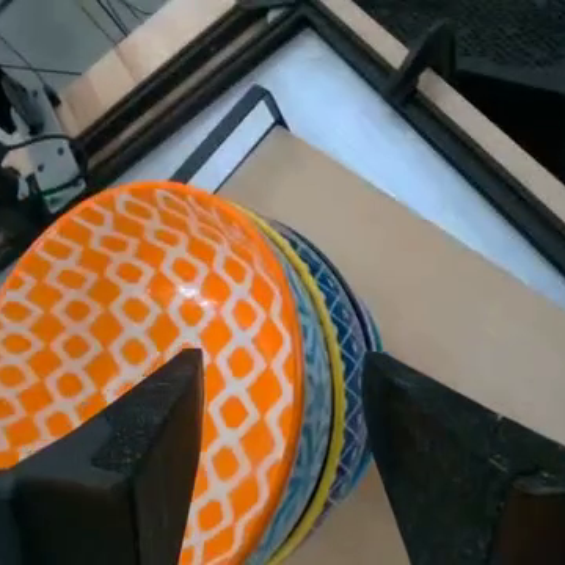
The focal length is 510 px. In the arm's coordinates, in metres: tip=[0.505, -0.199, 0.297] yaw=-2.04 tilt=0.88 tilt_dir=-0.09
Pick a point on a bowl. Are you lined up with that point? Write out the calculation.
Bowl: pixel (146, 280)
Spot straight below the gripper: (419, 474)
Error right in the image ≈ -0.075 m
Error up in the image ≈ 0.060 m
Image right, in the arm's axes = (cos(yaw), sin(yaw)) = (cos(-2.04), sin(-2.04)) = (-0.452, -0.892)
Image up, in the arm's axes = (-sin(yaw), cos(yaw)) = (0.892, -0.452)
Move = error right × image right + error up × image up = -0.075 × (-0.452, -0.892) + 0.060 × (0.892, -0.452) = (0.087, 0.040) m
Goal = tip + move = (0.505, -0.199) + (0.087, 0.040) = (0.592, -0.159) m
Distance to move = √(0.087² + 0.040²) = 0.096 m
Lined up (within 0.02 m)? 0.096 ≥ 0.02, so no
